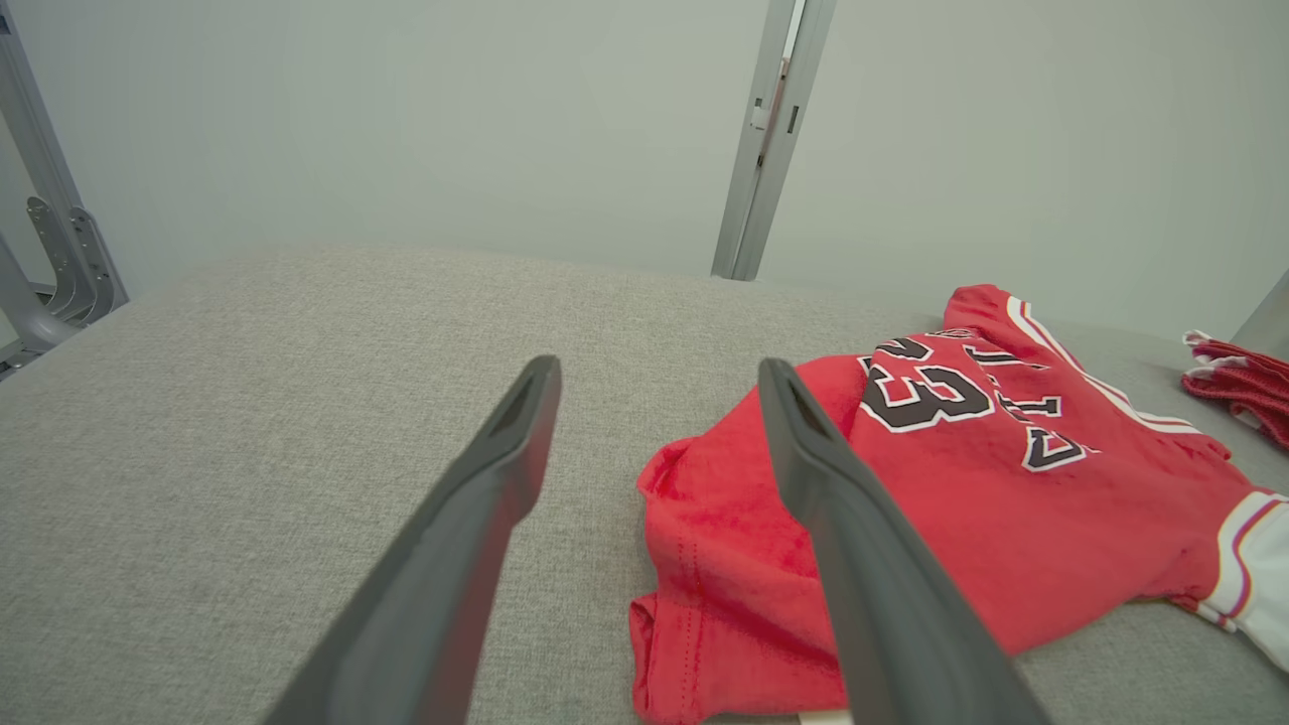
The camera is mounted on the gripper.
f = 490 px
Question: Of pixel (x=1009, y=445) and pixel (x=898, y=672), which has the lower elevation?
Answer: Pixel (x=1009, y=445).

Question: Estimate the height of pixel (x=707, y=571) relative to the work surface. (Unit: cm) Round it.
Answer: 3 centimetres.

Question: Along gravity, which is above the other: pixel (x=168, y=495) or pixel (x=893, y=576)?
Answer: Pixel (x=893, y=576).

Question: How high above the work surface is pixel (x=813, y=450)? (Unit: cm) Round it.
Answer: 13 centimetres.

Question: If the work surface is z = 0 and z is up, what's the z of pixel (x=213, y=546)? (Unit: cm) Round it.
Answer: 0 centimetres.

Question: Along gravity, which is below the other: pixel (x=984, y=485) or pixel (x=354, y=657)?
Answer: Pixel (x=984, y=485).

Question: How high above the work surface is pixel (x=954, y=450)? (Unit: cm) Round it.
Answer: 2 centimetres.

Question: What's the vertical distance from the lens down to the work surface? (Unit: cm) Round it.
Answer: 19 centimetres.

